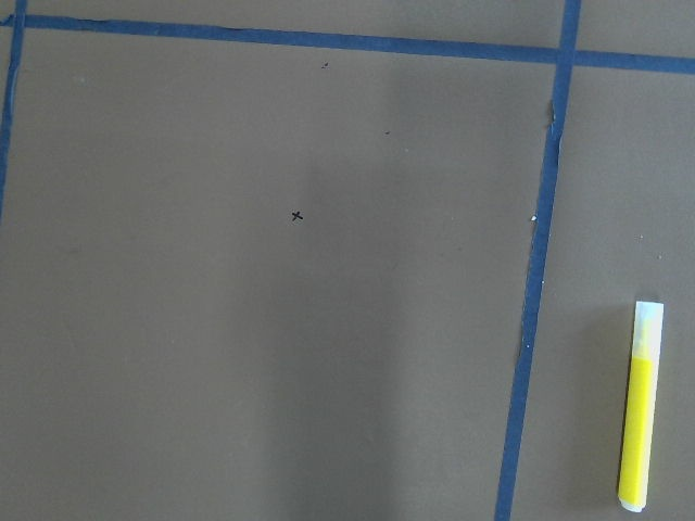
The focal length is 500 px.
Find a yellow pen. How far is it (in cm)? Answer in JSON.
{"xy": [647, 312], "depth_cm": 32.4}
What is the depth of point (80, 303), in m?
0.379
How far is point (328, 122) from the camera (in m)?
0.352
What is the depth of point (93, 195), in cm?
37.7
